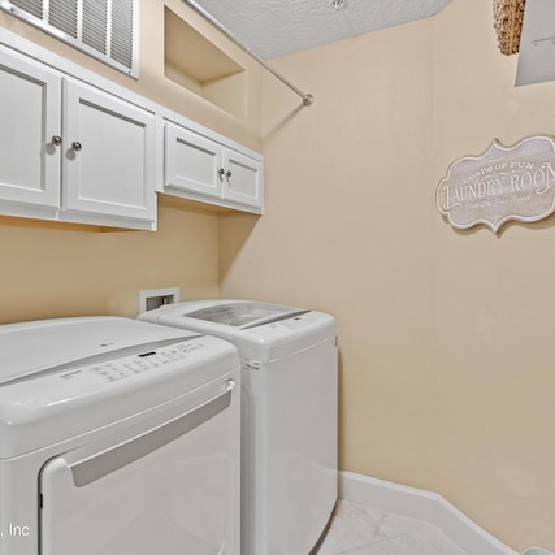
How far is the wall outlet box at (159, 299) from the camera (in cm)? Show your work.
Edge pixels: (138, 301), (180, 297)
True span ≈ 22.5 cm
Apparent span = √((180 - 138)² + (301 - 297)²) = 42 px
Focal length ≈ 370 px
Depth = focal length · true span / apparent span = 370 · 22.5 / 42 = 198.2 cm
